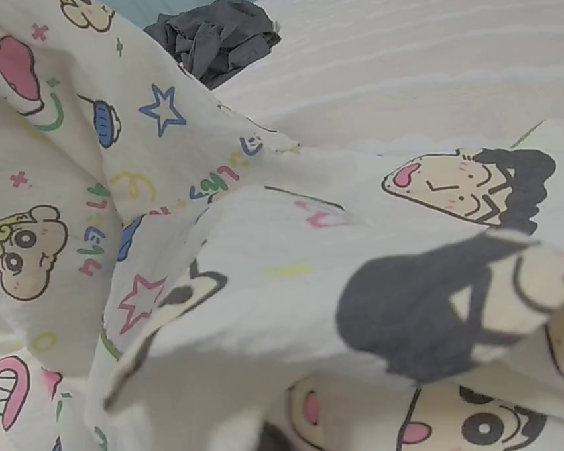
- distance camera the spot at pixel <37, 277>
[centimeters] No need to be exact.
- 12 cm
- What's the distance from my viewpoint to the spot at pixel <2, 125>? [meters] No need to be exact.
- 0.11 m
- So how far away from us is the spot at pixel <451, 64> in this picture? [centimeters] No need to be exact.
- 23 cm
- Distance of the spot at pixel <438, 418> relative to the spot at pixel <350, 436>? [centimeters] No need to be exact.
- 3 cm
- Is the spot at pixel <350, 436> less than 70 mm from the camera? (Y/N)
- N
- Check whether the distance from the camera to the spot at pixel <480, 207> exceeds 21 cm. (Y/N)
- N
